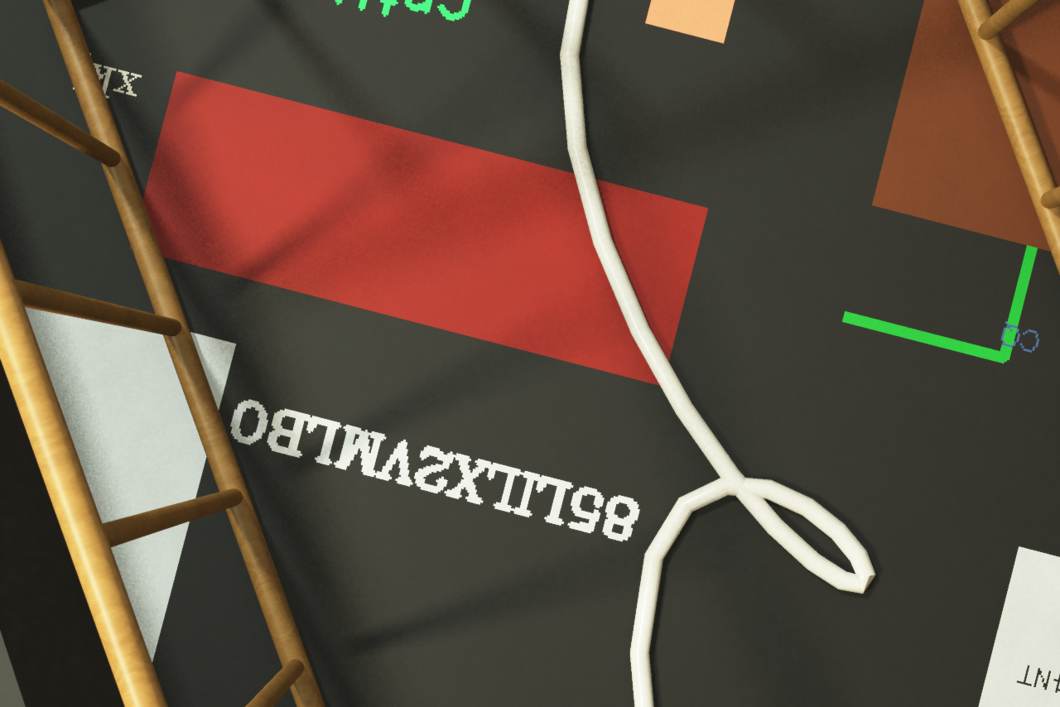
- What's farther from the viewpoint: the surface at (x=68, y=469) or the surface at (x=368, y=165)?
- the surface at (x=368, y=165)
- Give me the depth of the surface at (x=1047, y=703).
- around 22.2 inches
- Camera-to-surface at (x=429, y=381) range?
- around 22.3 inches
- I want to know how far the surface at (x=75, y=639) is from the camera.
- around 19.9 inches
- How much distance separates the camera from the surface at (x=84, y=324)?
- around 22.3 inches
